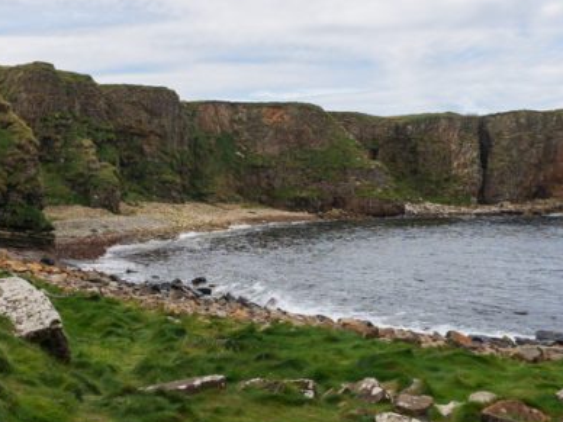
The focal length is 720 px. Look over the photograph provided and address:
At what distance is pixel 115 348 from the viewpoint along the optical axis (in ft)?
57.3

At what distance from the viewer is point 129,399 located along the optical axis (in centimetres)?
1254

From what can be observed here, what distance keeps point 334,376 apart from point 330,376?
0.29 ft

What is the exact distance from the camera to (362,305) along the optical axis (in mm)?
36476

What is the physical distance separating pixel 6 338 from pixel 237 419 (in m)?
4.87

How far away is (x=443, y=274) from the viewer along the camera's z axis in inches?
1903

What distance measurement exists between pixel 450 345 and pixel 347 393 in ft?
27.2

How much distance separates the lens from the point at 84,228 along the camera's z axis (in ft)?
226

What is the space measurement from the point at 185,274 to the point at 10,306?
105 ft

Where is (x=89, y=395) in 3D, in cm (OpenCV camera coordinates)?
(-352, 334, 1278)

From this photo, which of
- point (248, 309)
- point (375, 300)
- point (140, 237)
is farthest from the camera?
point (140, 237)

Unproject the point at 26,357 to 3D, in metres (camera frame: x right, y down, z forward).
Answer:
(-4.83, 2.77, 13.14)

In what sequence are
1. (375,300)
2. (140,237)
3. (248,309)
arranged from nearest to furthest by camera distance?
1. (248,309)
2. (375,300)
3. (140,237)

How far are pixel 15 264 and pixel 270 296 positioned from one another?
13.5 meters

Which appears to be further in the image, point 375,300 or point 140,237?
point 140,237

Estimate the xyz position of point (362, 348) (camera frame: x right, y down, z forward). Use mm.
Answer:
(1859, 3352, 18027)

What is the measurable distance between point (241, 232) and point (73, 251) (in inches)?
1102

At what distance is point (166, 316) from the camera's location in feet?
72.3

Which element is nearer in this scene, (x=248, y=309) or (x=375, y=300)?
(x=248, y=309)

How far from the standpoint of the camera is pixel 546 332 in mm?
29394

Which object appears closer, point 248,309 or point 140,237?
point 248,309

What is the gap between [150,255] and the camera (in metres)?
56.2

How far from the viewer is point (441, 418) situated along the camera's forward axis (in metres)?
12.4
